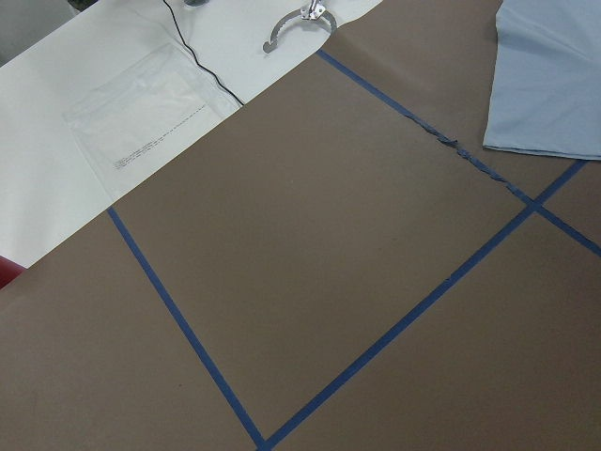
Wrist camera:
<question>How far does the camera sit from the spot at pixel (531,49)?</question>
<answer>Approximately 23.7 inches.</answer>
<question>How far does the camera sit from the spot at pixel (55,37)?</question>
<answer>Approximately 41.4 inches.</answer>
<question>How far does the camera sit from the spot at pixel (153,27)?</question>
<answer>Approximately 38.8 inches.</answer>
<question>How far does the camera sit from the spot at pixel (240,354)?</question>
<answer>Approximately 19.6 inches.</answer>
